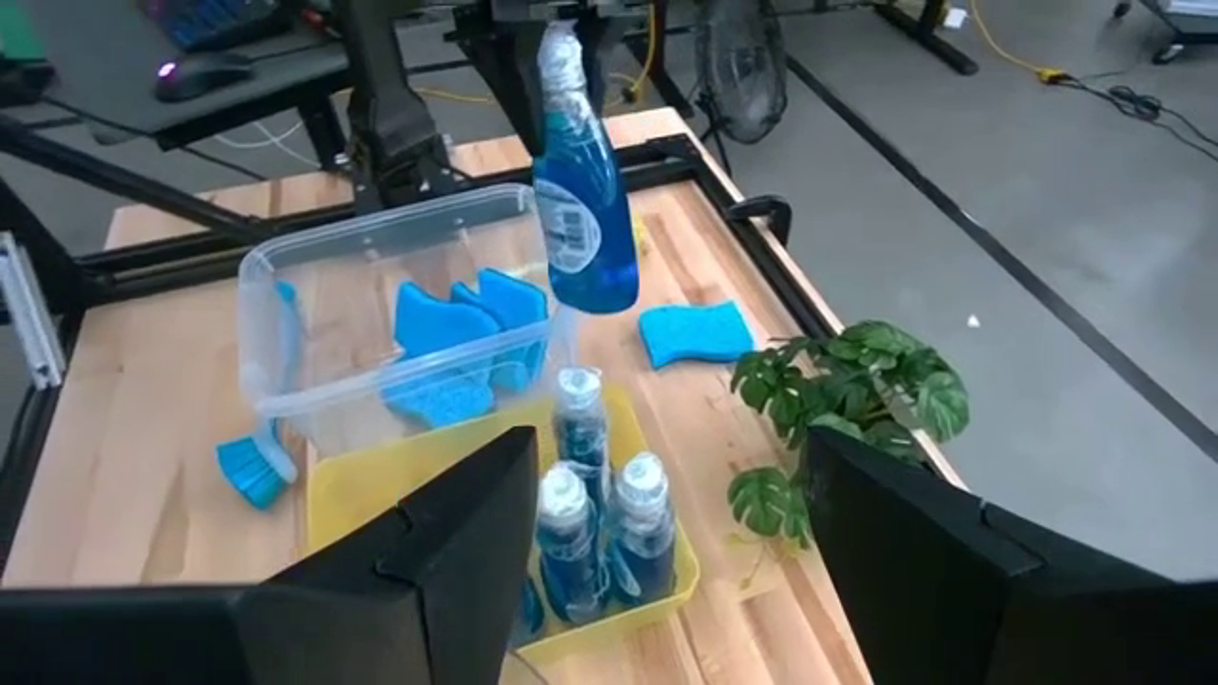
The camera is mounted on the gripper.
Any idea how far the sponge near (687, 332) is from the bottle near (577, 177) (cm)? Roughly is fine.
29 centimeters.
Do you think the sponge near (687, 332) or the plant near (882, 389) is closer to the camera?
The plant.
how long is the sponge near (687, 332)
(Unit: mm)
106 millimeters.
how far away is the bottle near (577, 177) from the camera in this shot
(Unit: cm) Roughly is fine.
36 centimeters.
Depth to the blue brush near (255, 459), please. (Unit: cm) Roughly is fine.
52 centimeters.
